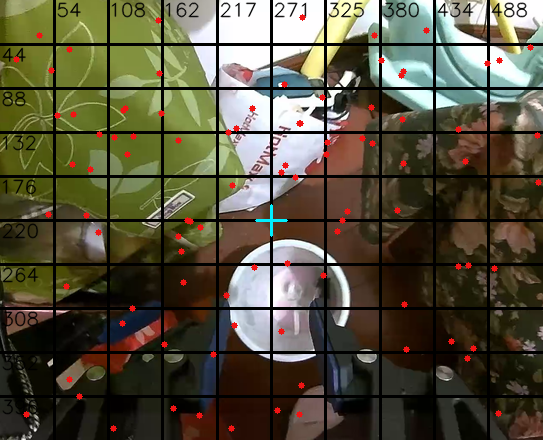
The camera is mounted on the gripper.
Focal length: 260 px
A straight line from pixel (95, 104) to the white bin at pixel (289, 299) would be 50.0 centimeters long.
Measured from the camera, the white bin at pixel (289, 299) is 53.6 centimeters away.
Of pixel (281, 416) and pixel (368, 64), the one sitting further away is pixel (368, 64).
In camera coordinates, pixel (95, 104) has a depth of 12.3 centimeters.
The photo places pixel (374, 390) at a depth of 6.1 centimeters.
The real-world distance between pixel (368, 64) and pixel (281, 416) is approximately 98.9 centimeters.
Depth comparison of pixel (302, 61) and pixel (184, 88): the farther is pixel (302, 61).
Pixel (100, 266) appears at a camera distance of 30.3 centimeters.
